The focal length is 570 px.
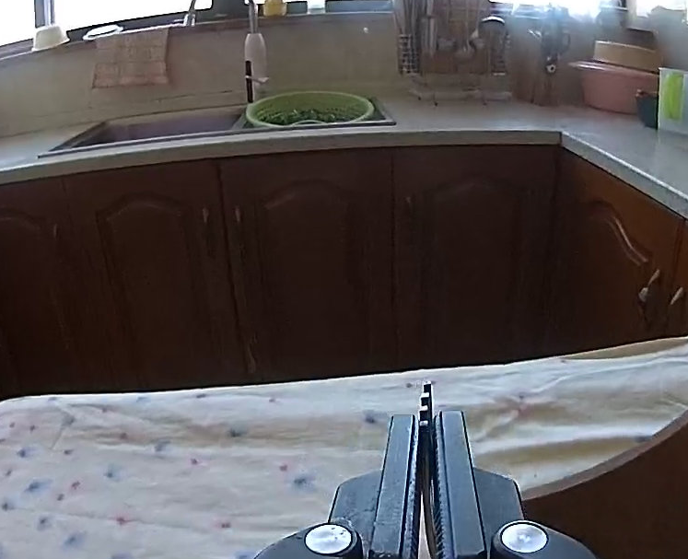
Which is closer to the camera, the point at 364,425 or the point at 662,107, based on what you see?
the point at 364,425

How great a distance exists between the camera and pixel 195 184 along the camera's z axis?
3.716 feet

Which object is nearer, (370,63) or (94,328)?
(94,328)

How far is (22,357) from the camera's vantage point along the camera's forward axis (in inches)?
50.22

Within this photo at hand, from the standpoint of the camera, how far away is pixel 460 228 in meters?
1.199

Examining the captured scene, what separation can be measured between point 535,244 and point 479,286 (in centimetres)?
15.9

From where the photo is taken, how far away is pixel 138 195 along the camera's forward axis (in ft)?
3.720

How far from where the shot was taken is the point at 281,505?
32.9cm

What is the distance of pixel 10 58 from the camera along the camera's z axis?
1.499m

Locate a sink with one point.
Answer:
(152, 133)

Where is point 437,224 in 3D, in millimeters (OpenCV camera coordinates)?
(196, -118, 1193)

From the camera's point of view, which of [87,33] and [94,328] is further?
[87,33]

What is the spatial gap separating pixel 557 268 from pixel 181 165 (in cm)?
82.4

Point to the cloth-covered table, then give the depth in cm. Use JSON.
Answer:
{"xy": [152, 473], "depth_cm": 35.7}

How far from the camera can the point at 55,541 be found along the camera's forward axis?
297 mm

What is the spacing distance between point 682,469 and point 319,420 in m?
0.292

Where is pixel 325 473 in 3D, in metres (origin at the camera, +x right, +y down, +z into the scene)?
(-0.014, 0.124, 0.351)

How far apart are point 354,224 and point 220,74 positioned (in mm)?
698

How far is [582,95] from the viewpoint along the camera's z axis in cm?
146.5
